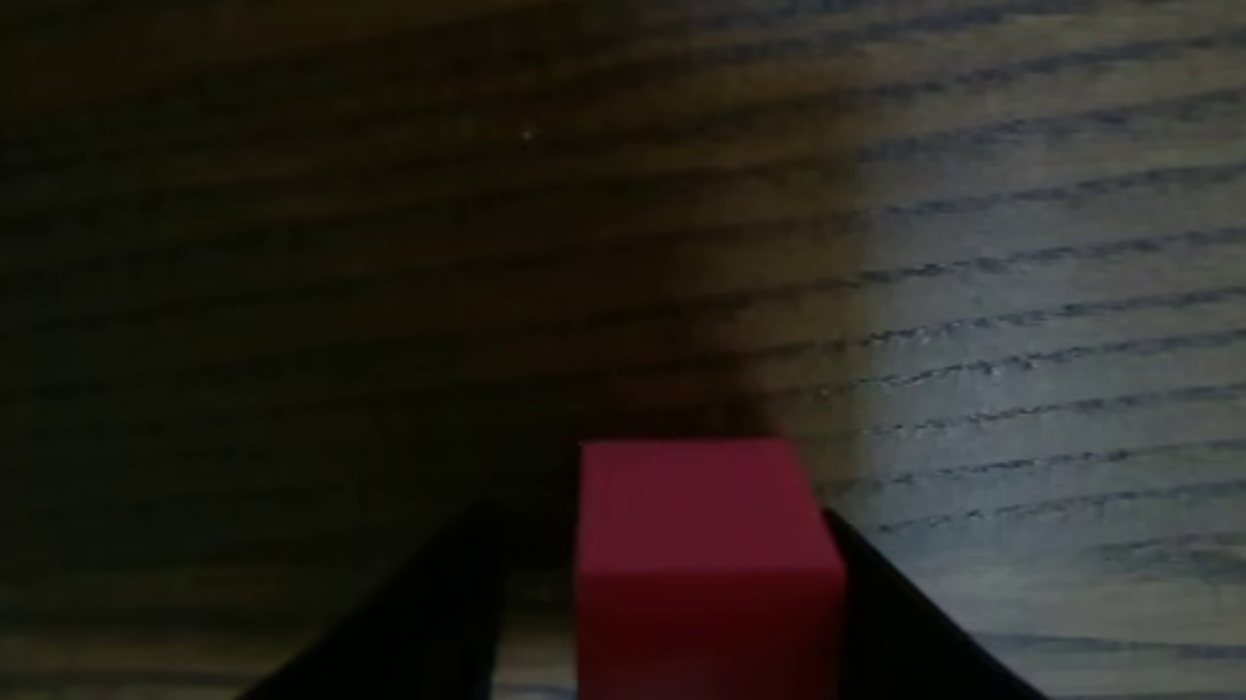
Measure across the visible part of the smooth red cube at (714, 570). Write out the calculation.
Actual size ≈ 2.5 cm
Edges: (578, 570), (843, 570)
Apparent size = 843 − 578 = 265 px
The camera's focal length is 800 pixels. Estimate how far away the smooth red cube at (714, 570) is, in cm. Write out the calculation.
Distance = focal length × actual size ÷ apparent size = 800 × 2.5 ÷ 265 = 7.5 cm
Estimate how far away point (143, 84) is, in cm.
9.0
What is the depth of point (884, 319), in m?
0.10
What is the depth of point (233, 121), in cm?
9.1
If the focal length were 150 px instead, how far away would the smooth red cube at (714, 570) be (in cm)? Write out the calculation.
Distance = focal length × actual size ÷ apparent size = 150 × 2.5 ÷ 265 = 1.4 cm
